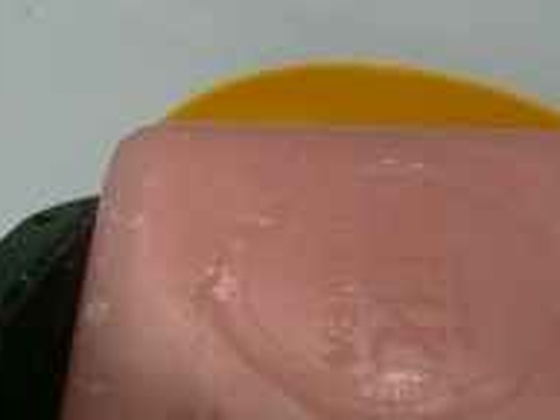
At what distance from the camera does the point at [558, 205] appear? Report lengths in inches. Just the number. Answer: 3.1
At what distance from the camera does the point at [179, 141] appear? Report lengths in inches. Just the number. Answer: 3.4
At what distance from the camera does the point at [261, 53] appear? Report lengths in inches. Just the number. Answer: 8.5
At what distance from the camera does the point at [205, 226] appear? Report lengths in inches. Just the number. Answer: 3.1
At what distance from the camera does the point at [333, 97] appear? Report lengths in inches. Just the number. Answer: 5.6
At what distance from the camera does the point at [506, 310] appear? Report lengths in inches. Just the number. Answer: 2.8
